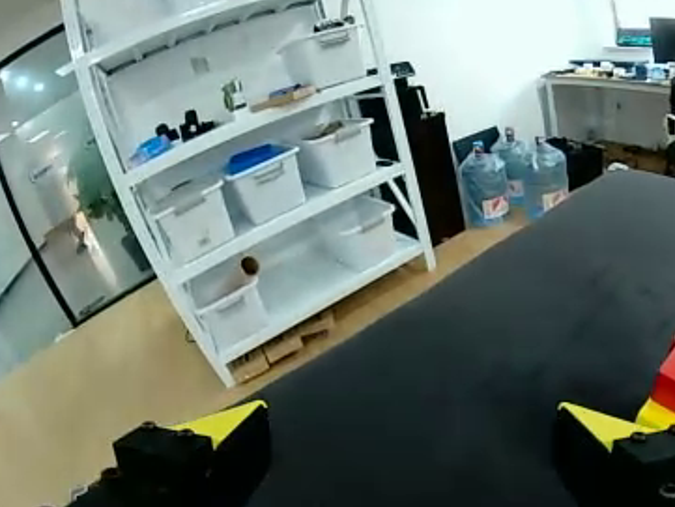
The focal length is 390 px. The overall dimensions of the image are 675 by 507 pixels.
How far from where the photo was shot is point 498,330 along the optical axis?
1.394ft

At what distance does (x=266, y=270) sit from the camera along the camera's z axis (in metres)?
1.976

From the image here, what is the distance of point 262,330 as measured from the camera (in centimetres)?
161.0

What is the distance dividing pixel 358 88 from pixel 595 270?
126.2cm

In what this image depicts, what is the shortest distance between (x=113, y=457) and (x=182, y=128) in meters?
1.443

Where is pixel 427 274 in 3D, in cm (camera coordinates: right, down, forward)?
(43.4, 10.0, 187.7)

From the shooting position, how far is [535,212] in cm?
192.0

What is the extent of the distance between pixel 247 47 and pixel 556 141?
80.03 inches

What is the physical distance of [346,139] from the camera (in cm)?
155.2

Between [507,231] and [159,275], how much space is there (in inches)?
66.28

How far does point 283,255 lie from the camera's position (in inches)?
78.71

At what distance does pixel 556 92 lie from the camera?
8.097 feet

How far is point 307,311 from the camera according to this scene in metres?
1.653

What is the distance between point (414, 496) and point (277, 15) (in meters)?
1.935

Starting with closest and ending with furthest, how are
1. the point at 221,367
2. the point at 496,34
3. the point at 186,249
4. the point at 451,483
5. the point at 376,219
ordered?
the point at 451,483, the point at 186,249, the point at 221,367, the point at 376,219, the point at 496,34

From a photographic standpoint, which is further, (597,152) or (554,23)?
(554,23)

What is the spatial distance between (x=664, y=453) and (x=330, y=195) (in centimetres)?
154.4

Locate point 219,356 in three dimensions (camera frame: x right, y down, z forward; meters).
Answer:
(-0.501, 0.418, 1.555)

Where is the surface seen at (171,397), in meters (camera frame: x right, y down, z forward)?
(-0.808, 0.655, 1.654)

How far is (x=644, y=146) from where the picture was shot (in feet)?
7.870

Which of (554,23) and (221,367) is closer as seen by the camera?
(221,367)

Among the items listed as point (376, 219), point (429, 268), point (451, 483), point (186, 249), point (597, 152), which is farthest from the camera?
point (597, 152)

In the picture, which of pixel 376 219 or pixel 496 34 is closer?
pixel 376 219
